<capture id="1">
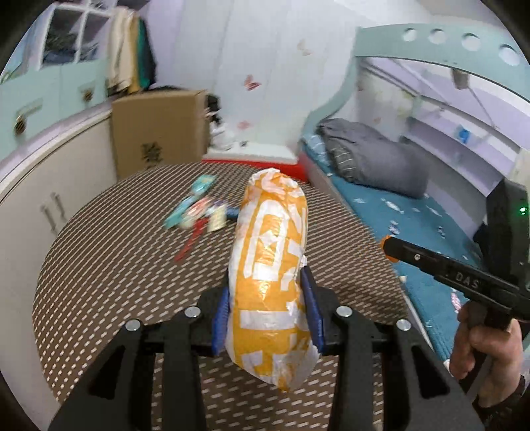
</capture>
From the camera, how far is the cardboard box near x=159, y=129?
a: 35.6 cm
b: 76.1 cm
b
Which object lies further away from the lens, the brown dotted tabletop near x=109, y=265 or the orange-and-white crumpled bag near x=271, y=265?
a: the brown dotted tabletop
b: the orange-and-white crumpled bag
a
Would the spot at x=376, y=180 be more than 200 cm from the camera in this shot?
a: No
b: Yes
a
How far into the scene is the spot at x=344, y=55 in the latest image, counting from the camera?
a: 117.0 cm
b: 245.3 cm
a
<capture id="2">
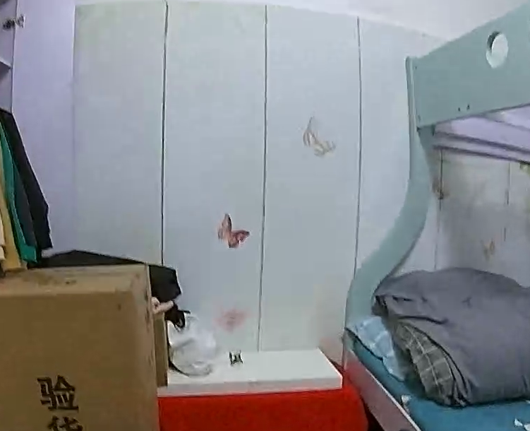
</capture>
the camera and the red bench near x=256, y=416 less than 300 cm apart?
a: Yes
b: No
a
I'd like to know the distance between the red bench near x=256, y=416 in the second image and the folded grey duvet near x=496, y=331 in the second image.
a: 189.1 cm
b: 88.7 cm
b
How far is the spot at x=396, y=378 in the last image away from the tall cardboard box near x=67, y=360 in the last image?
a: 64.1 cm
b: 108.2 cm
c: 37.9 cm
b
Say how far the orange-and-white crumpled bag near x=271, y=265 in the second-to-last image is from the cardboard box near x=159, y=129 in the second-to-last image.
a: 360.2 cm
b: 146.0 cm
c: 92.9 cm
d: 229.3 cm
c
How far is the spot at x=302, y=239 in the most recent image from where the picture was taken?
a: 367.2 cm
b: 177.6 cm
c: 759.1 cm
b
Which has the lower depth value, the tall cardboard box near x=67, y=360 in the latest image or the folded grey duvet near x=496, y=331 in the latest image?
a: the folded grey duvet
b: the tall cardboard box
b
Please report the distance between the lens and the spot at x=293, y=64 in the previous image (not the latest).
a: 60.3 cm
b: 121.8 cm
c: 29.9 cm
b
